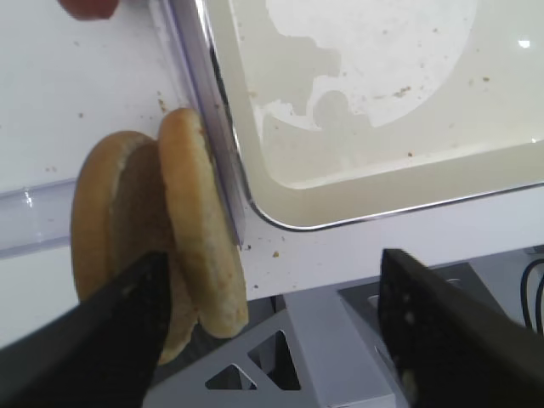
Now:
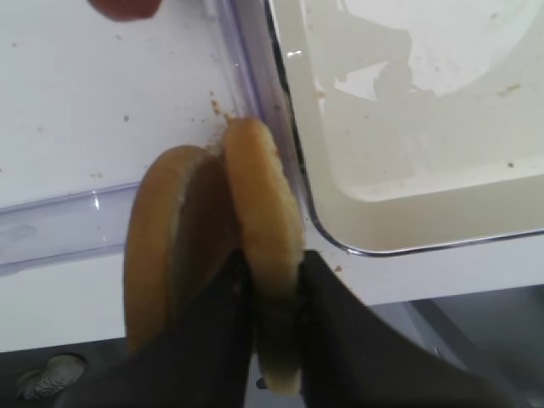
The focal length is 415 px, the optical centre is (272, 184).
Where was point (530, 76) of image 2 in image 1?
[417, 80]
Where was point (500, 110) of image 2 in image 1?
[397, 109]
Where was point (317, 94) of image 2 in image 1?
[249, 94]
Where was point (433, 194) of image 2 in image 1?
[350, 181]
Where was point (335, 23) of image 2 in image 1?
[261, 35]
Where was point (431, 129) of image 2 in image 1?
[344, 125]
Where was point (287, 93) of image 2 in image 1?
[221, 85]
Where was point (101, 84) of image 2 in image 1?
[58, 84]
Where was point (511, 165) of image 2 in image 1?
[410, 154]
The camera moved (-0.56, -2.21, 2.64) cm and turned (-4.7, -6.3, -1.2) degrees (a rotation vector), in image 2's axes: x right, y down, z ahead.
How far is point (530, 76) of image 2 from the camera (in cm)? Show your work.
Match in image 1: (417, 80)
Lens distortion: small
Without the rotation = (417, 80) rotated by (4.7, 6.3, 1.2) degrees = (478, 41)
Disparity in x = 478 - 530 = -52 px
Pixels from centre = 478 - 272 = 206 px
Depth = (focal length * move right - pixels from centre * move ahead) / disparity = (415 * (-0.56) - 206 * 2.64) / (-52) = (-232.4 - 543.84) / (-52) = -776.24 / (-52) = 14.9 cm
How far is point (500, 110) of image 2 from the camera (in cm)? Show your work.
Match in image 1: (397, 109)
Lens distortion: small
Without the rotation = (397, 109) rotated by (4.7, 6.3, 1.2) degrees = (454, 73)
Disparity in x = 454 - 500 = -46 px
Pixels from centre = 454 - 272 = 182 px
Depth = (focal length * move right - pixels from centre * move ahead) / disparity = (415 * (-0.56) - 182 * 2.64) / (-46) = (-232.4 - 480.48) / (-46) = -712.88 / (-46) = 15.5 cm
